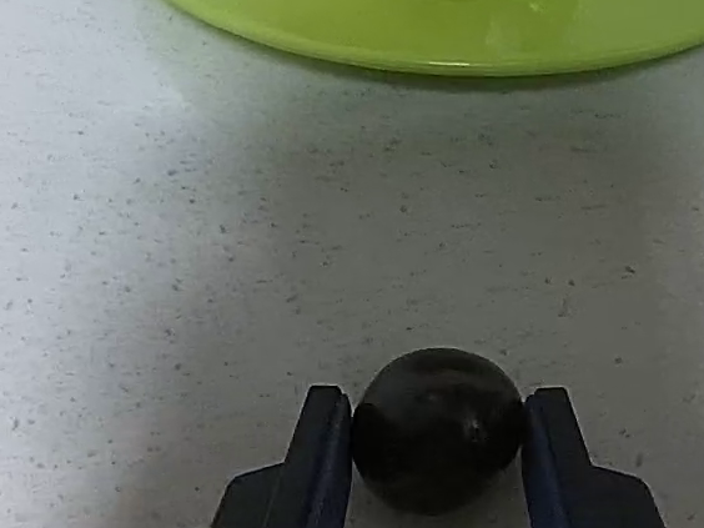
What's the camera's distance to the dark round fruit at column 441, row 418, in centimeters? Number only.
11.1
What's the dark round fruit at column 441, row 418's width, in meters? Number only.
0.027
